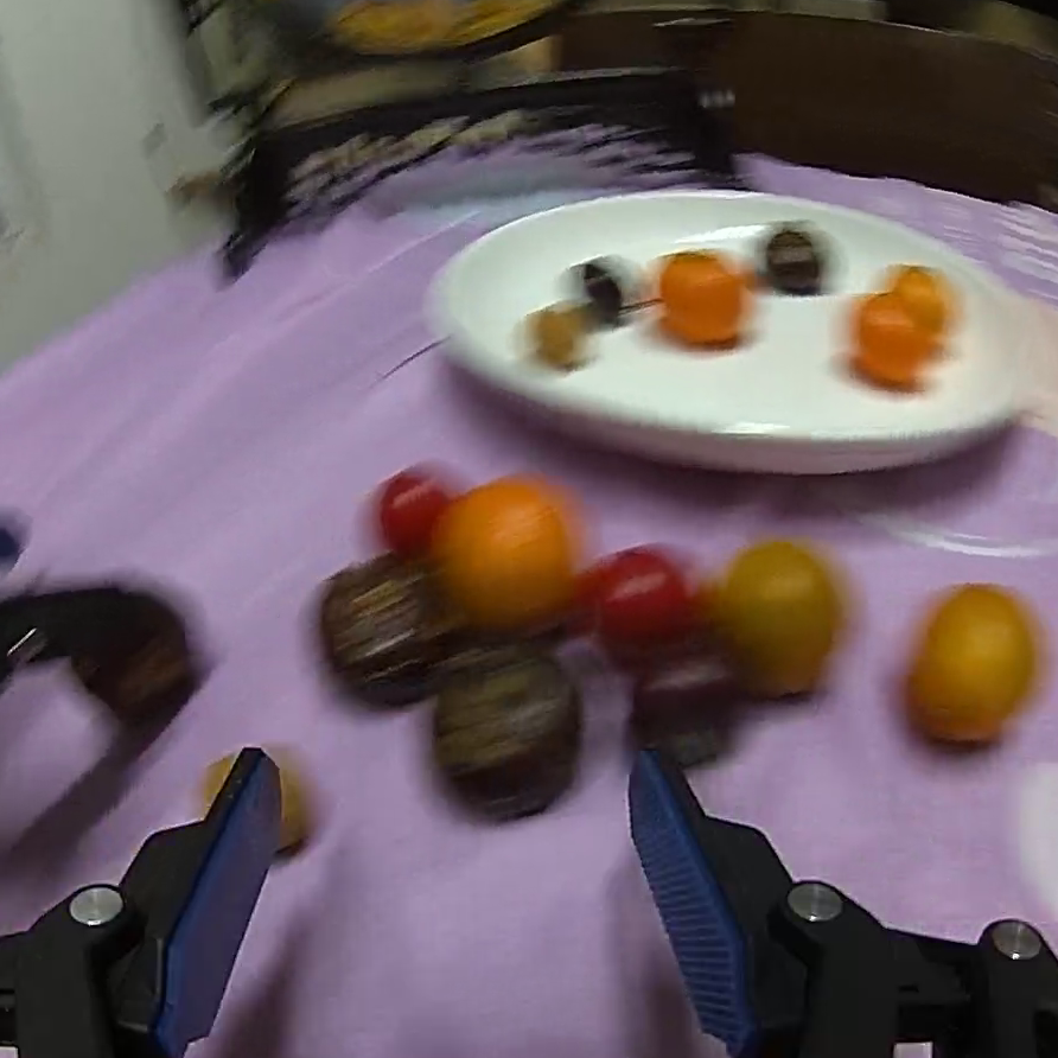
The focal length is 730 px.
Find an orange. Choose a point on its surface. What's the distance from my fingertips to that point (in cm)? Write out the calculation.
Where the fingertips would meet: pixel (466, 778), depth: about 12.9 cm
Orange: pixel (505, 548), depth: about 17.2 cm
Ahead = object depth - fingertip depth = 17.2 - 12.9 = 4.3 cm
Right of the fingertips: about 1.0 cm
Down from the fingertips: about -4.3 cm
Distance = sqrt(ahead^2 + right^2 + down^2) = sqrt(4.3^2 + 1.0^2 + (-4.3)^2) = 6.2 cm
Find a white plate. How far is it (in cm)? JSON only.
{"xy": [776, 403], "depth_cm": 24.4}
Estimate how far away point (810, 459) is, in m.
0.189
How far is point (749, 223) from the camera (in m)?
0.345
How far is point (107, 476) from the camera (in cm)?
29.3
